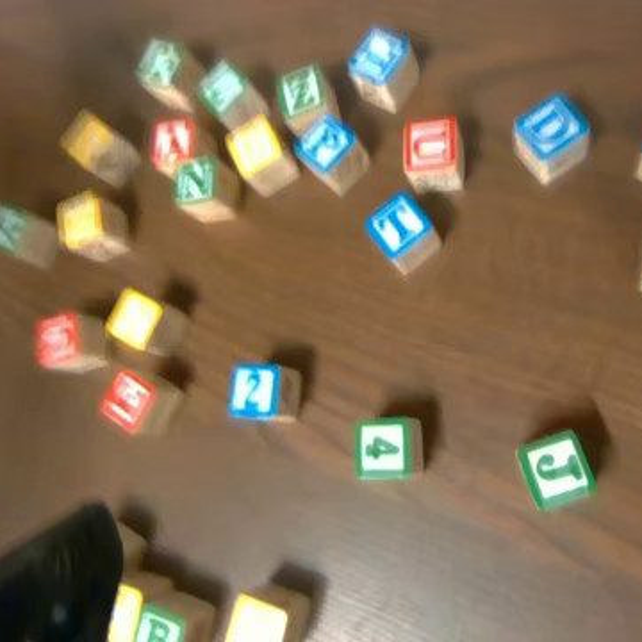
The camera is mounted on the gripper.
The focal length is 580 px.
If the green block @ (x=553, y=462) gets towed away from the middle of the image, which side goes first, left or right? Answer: right
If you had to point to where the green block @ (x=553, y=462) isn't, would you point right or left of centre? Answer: left
